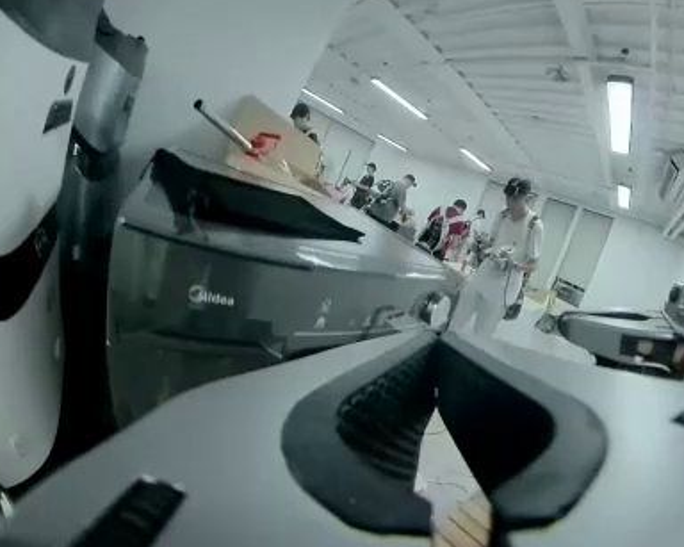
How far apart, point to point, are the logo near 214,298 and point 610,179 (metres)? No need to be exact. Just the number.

4.6

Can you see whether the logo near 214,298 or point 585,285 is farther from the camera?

point 585,285

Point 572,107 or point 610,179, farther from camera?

point 610,179

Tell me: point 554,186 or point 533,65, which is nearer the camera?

point 533,65

